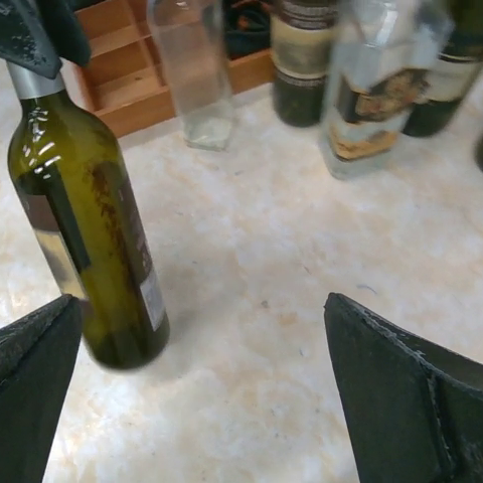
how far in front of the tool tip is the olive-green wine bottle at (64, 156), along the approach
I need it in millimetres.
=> 128
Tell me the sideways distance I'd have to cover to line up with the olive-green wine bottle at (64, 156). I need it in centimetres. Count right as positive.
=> -8.6
